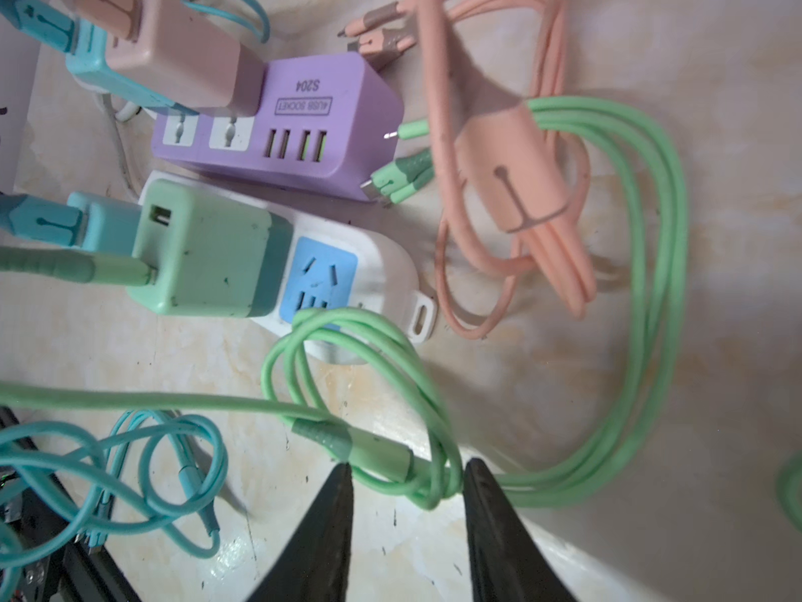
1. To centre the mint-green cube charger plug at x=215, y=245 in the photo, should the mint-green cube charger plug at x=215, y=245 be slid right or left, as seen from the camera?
Right.
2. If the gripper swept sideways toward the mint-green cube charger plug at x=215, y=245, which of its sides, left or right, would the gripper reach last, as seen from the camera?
Left.
